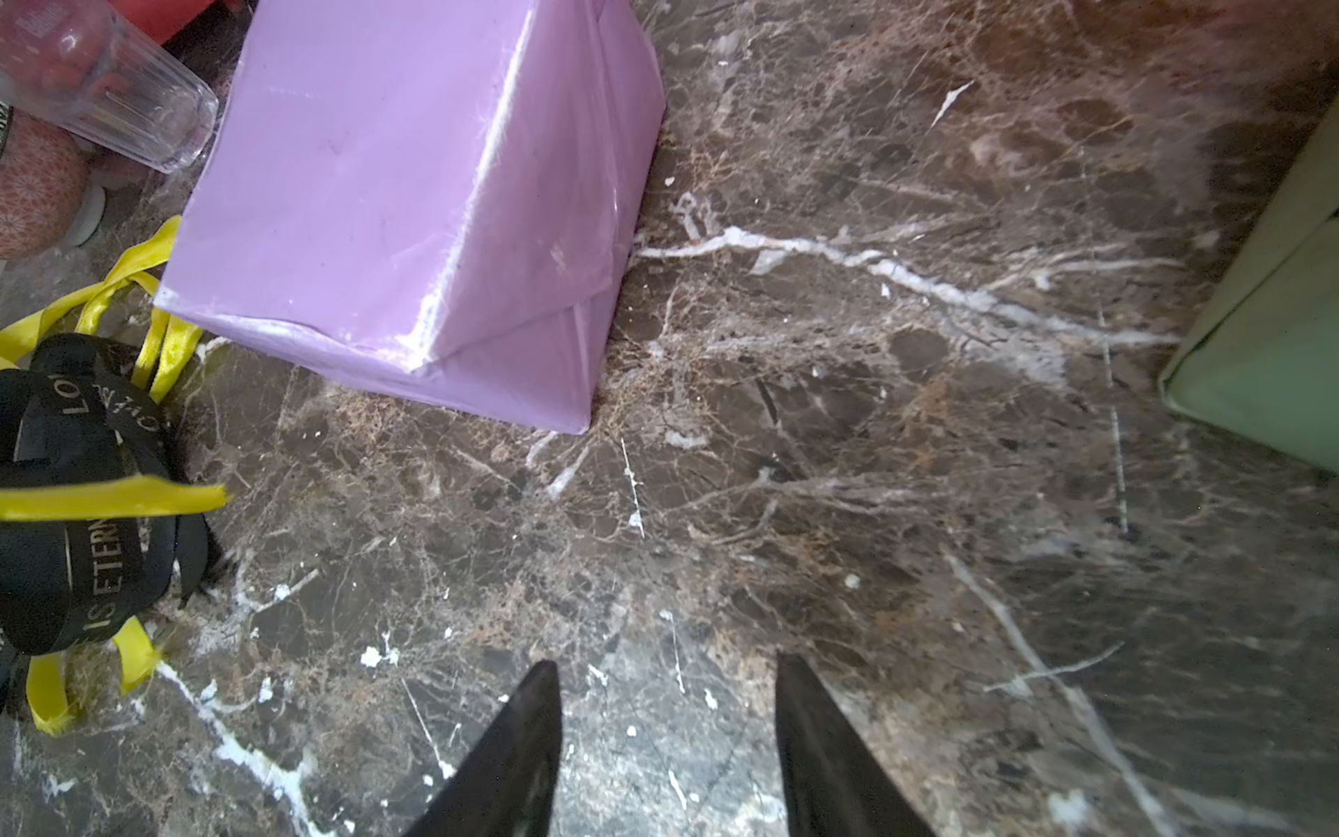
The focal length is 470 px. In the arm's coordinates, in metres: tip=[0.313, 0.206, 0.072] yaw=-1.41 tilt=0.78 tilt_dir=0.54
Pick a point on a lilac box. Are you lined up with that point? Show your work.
Lilac box: pixel (411, 222)
Where the gripper would land, going straight down: (732, 631)
Gap right in the image ≈ -0.066 m
Gap up in the image ≈ 0.102 m
Image right, in the arm's axes = (cos(yaw), sin(yaw)) = (cos(-1.41), sin(-1.41)) = (0.160, -0.987)
Image up, in the arm's axes = (-sin(yaw), cos(yaw)) = (0.987, 0.160)
Move = gap right × image right + gap up × image up = -0.066 × (0.160, -0.987) + 0.102 × (0.987, 0.160) = (0.090, 0.081) m
New position = tip + move = (0.313, 0.206) + (0.090, 0.081) = (0.403, 0.287) m
Distance to move = √(0.090² + 0.081²) = 0.121 m
Lined up (within 0.02 m)? 0.121 ≥ 0.02, so no
